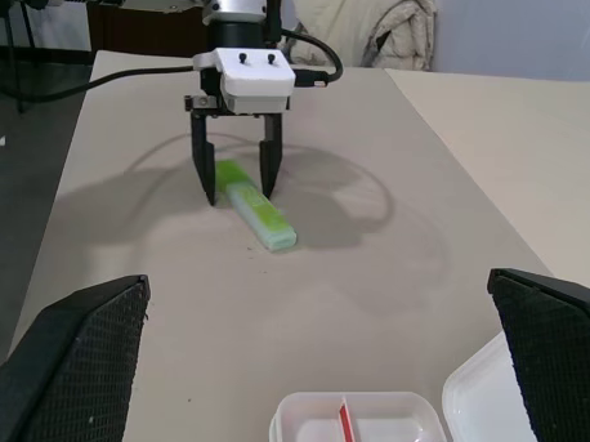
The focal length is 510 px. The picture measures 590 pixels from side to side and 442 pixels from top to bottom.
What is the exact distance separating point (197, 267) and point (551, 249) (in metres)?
0.292

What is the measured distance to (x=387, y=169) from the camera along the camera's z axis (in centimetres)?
50.3

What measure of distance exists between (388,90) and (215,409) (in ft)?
1.713

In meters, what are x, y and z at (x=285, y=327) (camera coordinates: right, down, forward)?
(-0.006, 0.068, 0.321)

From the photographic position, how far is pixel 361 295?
0.353 meters

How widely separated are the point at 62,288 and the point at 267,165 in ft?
0.596

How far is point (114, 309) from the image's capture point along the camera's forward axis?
0.083 metres

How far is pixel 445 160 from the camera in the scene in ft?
1.755

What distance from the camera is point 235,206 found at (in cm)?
41.5

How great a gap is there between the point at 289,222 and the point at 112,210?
0.457 feet

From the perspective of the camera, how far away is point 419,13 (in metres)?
1.236

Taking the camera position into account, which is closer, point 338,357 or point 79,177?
point 338,357

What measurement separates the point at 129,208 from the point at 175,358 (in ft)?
0.506

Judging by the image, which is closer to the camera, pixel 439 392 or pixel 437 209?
pixel 439 392

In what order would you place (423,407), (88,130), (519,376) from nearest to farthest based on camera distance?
(519,376) → (423,407) → (88,130)

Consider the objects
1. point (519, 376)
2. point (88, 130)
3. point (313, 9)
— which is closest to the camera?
point (519, 376)

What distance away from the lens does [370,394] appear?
273 mm

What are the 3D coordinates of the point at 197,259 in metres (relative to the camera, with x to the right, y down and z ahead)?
(-0.070, 0.028, 0.364)

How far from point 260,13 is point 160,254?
190 mm

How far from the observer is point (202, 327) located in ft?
1.027

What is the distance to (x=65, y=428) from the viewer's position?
6.3 cm

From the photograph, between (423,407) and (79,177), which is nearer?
(423,407)

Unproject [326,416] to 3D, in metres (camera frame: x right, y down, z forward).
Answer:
(0.017, 0.107, 0.270)
